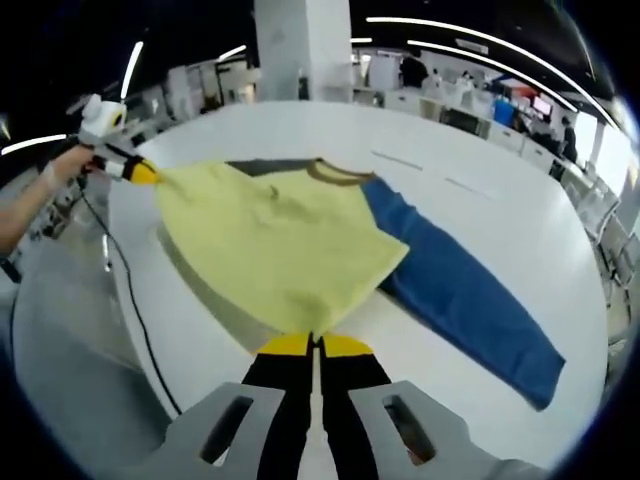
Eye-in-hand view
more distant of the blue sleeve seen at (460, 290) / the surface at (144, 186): The surface at (144, 186).
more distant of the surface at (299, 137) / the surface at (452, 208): The surface at (299, 137).
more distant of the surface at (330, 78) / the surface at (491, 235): The surface at (330, 78).
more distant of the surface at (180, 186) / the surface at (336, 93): The surface at (336, 93).
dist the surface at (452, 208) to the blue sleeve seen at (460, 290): 16.8 cm.
